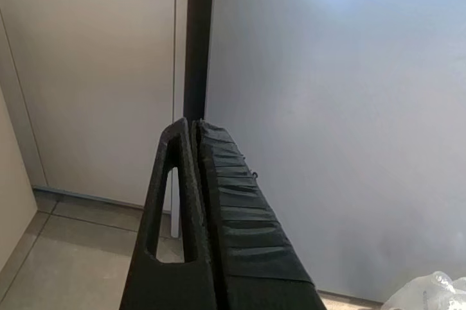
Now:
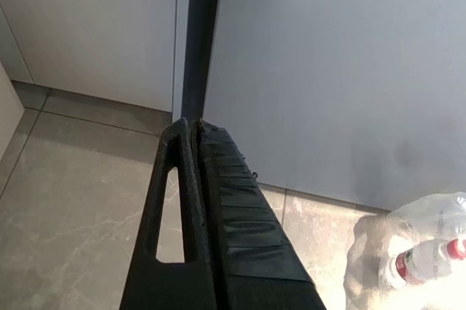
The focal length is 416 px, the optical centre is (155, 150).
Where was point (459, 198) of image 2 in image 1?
[437, 277]
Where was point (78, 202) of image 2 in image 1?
[81, 297]
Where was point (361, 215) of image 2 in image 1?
[356, 309]
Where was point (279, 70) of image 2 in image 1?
[259, 157]
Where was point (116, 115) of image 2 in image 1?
[119, 217]
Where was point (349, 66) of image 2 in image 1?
[313, 150]
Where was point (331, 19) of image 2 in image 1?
[293, 111]
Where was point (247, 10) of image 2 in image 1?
[227, 107]
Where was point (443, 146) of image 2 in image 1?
[409, 223]
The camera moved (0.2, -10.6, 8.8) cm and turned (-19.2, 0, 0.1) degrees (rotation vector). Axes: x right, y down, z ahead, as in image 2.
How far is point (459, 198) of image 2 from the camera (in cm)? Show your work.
In image 1: (437, 277)
Lens distortion: too large to triangulate
Depth by eye ~ 67.2 cm
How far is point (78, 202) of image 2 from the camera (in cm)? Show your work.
In image 1: (81, 297)
Lens distortion: small
Corrected for the turn = (81, 297) rotated by (19.2, 0, -0.1) degrees = (85, 152)
Disparity in y = 152 - 202 = -50 px
Pixels from centre = 152 - 150 = 2 px
Depth = (focal length * move down - pixels from centre * move ahead) / disparity = (416 * (-10.6) - 2 * 8.8) / (-50) = (-4409.6 - 17.6) / (-50) = -4427.2 / (-50) = 88.5 cm
